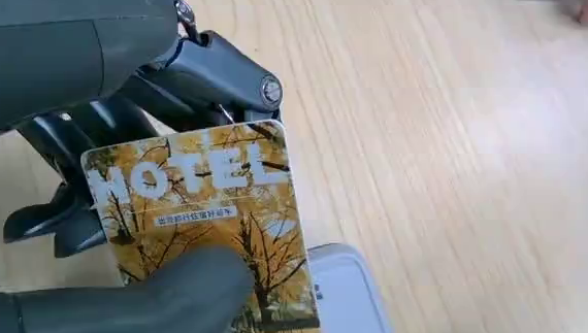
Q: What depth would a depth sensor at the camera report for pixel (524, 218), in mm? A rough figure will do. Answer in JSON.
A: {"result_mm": 257}
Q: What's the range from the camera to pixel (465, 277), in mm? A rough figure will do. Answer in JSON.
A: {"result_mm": 223}
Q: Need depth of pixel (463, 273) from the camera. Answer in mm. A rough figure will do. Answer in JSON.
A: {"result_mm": 223}
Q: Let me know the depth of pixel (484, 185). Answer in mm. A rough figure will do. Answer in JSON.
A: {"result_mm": 253}
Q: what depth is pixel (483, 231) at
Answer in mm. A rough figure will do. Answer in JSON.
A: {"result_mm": 239}
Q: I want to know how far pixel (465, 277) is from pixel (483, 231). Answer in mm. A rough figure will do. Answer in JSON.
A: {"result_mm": 30}
